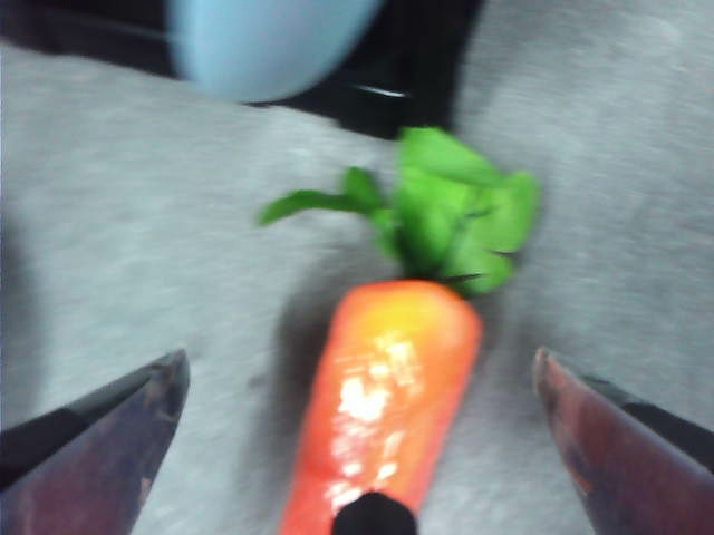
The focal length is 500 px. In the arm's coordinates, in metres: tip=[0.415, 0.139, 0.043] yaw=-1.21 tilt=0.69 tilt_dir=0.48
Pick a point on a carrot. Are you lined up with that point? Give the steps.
Carrot: pixel (386, 378)
Where the gripper would land if lowered vertically: (365, 362)
Error right in the image ≈ 0.006 m
Error up in the image ≈ -0.004 m
Image right, in the arm's axes = (cos(yaw), sin(yaw)) = (cos(-1.21), sin(-1.21)) = (0.353, -0.936)
Image up, in the arm's axes = (-sin(yaw), cos(yaw)) = (0.936, 0.353)
Move = error right * image right + error up * image up = 0.006 * (0.353, -0.936) + (-0.004) * (0.936, 0.353) = (-0.002, -0.007) m
Target = tip + move = (0.415, 0.139) + (-0.002, -0.007) = (0.413, 0.132) m
Length of the move = sqrt((-0.002)^2 + (-0.007)^2) = 0.007 m
Lined up (within 0.02 m)? 0.007 < 0.02, so yes
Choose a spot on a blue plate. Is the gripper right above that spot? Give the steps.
Blue plate: pixel (269, 39)
Where the gripper would land if lowered vertically: (365, 362)
Error right in the image ≈ -0.015 m
Error up in the image ≈ 0.056 m
Image right, in the arm's axes = (cos(yaw), sin(yaw)) = (cos(-1.21), sin(-1.21)) = (0.353, -0.936)
Image up, in the arm's axes = (-sin(yaw), cos(yaw)) = (0.936, 0.353)
Move = error right * image right + error up * image up = -0.015 * (0.353, -0.936) + 0.056 * (0.936, 0.353) = (0.047, 0.034) m
Target = tip + move = (0.415, 0.139) + (0.047, 0.034) = (0.462, 0.173) m
Length of the move = sqrt(0.047^2 + 0.034^2) = 0.058 m
Lined up (within 0.02 m)? 0.058 >= 0.02, so no
